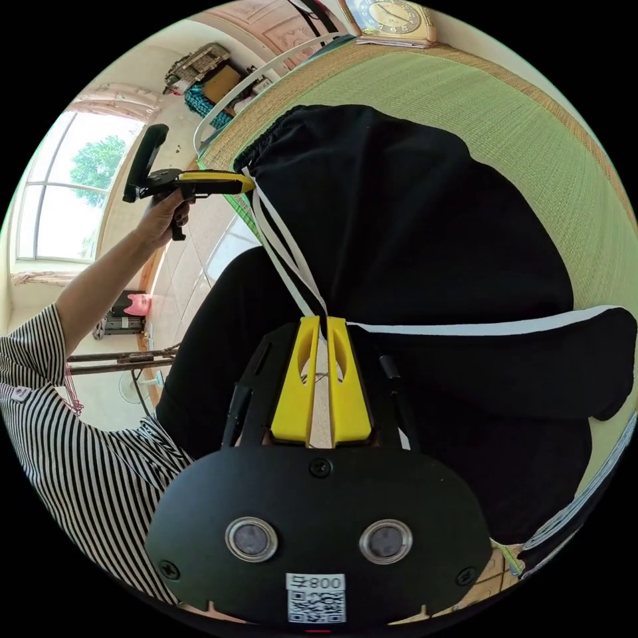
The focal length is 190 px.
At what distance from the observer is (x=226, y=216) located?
111.1cm

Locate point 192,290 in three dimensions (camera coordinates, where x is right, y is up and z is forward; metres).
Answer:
(-1.068, 0.289, 1.313)

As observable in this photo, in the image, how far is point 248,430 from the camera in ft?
0.19

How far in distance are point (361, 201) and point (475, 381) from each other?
19.9cm

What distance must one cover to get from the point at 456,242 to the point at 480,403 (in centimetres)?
14.6

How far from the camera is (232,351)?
21.7cm

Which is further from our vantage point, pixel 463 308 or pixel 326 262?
pixel 326 262

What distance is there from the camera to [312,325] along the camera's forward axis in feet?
0.36

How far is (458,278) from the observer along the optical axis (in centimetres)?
13.0

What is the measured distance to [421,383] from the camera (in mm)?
154

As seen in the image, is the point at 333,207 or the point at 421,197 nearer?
the point at 421,197

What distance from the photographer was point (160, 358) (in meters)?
0.69

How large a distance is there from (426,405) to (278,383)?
0.491 ft

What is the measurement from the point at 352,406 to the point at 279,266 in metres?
0.18

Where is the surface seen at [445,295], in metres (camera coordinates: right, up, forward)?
(0.105, 0.025, 0.138)

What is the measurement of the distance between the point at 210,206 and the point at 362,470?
1.82 meters

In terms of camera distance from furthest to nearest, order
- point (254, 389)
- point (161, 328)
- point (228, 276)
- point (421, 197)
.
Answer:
point (161, 328) → point (228, 276) → point (421, 197) → point (254, 389)

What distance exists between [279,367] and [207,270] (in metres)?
1.47

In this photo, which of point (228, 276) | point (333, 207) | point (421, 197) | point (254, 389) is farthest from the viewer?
point (228, 276)

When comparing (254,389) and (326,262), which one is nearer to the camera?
(254,389)

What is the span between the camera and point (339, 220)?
175 mm

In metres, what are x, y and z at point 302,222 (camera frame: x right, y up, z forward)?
(-0.022, 0.116, 0.193)

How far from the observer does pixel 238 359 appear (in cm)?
21.8
